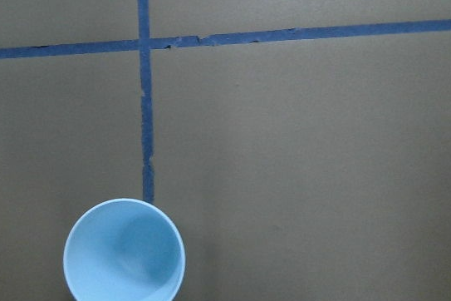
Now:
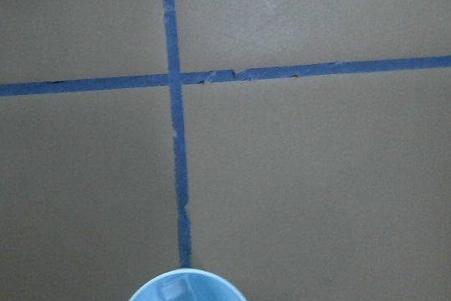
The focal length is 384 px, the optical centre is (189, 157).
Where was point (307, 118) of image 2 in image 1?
[265, 80]
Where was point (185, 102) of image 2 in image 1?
[153, 65]
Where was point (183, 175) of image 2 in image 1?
[149, 130]
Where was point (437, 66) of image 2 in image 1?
[395, 32]
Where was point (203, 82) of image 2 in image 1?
[169, 47]
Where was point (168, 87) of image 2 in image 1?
[138, 52]
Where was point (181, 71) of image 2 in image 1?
[150, 36]
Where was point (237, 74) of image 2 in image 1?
[201, 40]
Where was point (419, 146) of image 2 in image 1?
[371, 108]
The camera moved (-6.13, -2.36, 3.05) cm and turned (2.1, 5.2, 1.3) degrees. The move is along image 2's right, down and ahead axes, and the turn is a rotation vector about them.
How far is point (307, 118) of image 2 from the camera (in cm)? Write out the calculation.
In image 1: (265, 80)
Lens distortion: small
Without the rotation = (265, 80) rotated by (-2.1, -5.2, -1.3) degrees = (227, 94)
Parallax in x = 227 - 307 = -80 px
Pixels from centre = 227 - 189 = 38 px
Depth = (focal length × move right - pixels from centre × move ahead) / parallax = (384 × (-6.13) - 38 × 3.05) / (-80) = (-2353.92 - 115.9) / (-80) = -2469.82 / (-80) = 30.9 cm
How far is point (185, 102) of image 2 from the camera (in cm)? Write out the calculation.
In image 1: (153, 65)
Lens distortion: small
Without the rotation = (153, 65) rotated by (-2.1, -5.2, -1.3) degrees = (116, 80)
Parallax in x = 116 - 185 = -69 px
Pixels from centre = 116 - 189 = -73 px
Depth = (focal length × move right - pixels from centre × move ahead) / parallax = (384 × (-6.13) - (-73) × 3.05) / (-69) = (-2353.92 - (-222.65)) / (-69) = -2131.27 / (-69) = 30.9 cm
